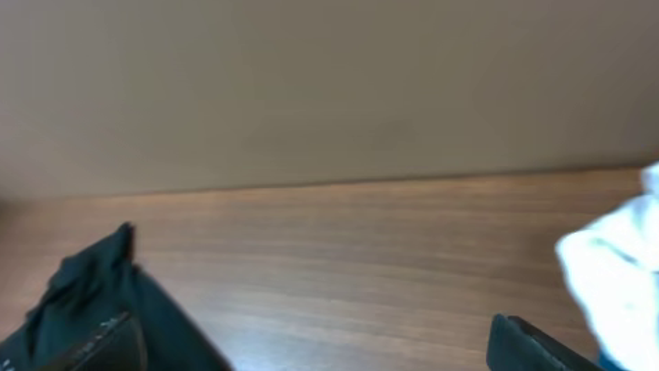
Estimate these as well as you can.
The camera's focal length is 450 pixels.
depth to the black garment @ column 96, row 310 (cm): 57.6
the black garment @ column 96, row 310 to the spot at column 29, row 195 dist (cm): 43.5
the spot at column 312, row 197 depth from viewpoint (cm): 52.3
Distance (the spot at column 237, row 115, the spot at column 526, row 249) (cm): 29.7
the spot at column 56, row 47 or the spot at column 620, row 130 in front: spot at column 620, row 130
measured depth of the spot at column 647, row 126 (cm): 33.1
